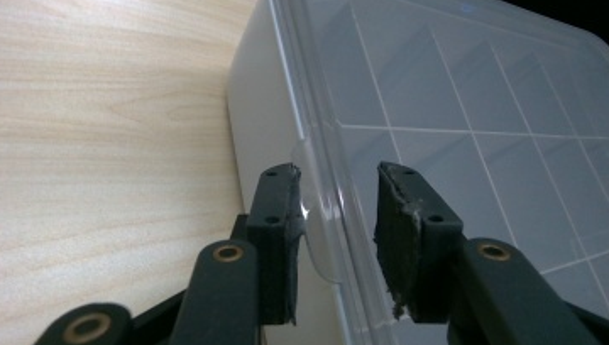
For this image, determine the depth of pixel (337, 293). In centimeters, please. Digits only.
=> 8.2
If I'm looking through this camera, how far away is pixel (171, 178), in centimeters? Digits only.
=> 17.3
what depth is pixel (254, 203) at
In centimeters, please. Digits only.
=> 8.3
How far does pixel (317, 171) lie from the point of view of this shot, in centimeters? Digits only.
=> 9.2
what is distance between pixel (567, 235) and pixel (132, 164)
In centimeters, please. Digits only.
=> 25.5
